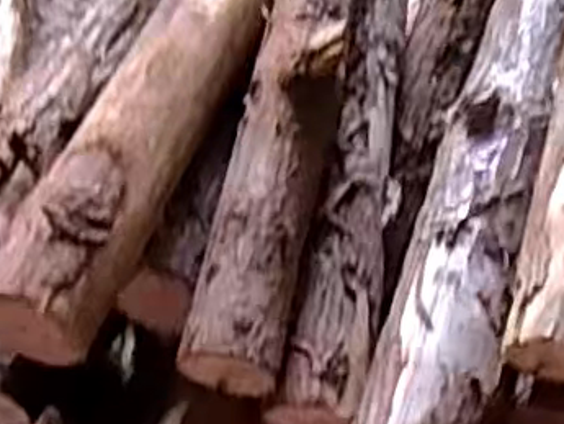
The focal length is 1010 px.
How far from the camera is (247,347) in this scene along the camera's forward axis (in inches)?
26.59

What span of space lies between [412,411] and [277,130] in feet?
0.768

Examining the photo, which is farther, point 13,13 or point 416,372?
point 13,13

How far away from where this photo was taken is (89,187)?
68.5cm

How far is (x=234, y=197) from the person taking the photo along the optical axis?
0.742 metres

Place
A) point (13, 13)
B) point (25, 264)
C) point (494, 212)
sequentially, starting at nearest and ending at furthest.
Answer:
point (25, 264)
point (494, 212)
point (13, 13)

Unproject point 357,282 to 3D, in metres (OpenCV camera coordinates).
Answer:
(0.055, 0.052, 0.742)

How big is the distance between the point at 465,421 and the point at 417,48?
37.6 centimetres

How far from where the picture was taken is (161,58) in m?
0.771

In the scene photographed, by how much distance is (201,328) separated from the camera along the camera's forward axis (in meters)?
0.686

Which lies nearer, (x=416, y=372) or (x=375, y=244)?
(x=416, y=372)

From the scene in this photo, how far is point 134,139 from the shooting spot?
722 mm

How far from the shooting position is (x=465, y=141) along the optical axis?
2.497ft

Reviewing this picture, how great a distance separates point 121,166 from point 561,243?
304mm

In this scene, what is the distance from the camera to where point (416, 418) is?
0.648m

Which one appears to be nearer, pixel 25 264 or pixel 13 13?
pixel 25 264

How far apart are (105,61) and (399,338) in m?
0.350

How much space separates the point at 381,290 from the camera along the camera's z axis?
2.526ft

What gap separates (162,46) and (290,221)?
6.84 inches

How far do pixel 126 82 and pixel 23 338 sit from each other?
20.3 centimetres

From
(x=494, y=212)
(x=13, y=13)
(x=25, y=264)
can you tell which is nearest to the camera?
(x=25, y=264)

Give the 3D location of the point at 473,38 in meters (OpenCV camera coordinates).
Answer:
(0.169, -0.153, 0.888)

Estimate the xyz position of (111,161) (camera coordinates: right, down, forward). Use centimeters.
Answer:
(-11.7, -3.5, 70.4)
